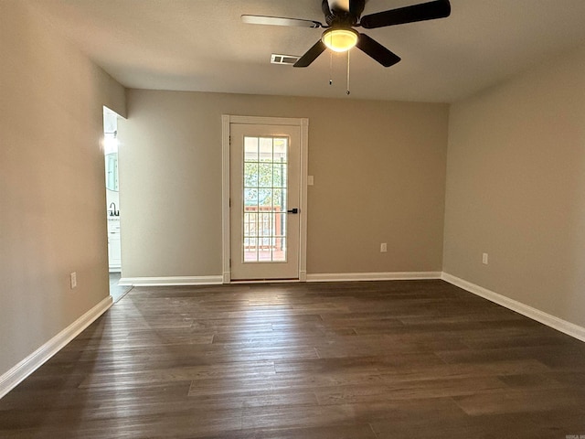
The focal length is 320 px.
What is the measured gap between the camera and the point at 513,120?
3.32 m

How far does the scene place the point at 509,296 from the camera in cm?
335

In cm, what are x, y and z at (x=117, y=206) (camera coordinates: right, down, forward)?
(-276, -21, 498)

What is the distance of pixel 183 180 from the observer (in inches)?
157

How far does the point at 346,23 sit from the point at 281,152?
2.25m

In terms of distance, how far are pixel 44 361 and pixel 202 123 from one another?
114 inches

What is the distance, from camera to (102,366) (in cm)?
213

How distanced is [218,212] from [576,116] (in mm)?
3714

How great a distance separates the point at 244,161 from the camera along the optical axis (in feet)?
13.3

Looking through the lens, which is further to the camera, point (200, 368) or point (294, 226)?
point (294, 226)

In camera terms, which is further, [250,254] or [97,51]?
[250,254]

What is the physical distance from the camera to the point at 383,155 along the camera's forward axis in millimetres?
4316

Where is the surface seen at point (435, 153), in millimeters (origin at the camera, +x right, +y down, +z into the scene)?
(1993, -923, 4395)

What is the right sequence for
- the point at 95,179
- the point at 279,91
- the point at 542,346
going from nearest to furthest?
the point at 542,346, the point at 95,179, the point at 279,91

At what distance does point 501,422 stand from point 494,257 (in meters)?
2.36

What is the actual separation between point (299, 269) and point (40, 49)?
3.33m

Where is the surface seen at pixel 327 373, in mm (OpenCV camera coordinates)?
(229, 1004, 2057)

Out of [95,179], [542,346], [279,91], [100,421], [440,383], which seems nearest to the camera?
[100,421]

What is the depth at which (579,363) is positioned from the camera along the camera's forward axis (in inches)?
87.1

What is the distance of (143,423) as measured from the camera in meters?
1.59

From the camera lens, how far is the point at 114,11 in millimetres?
2184

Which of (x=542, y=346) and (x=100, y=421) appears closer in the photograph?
(x=100, y=421)

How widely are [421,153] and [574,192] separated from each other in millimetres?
1923
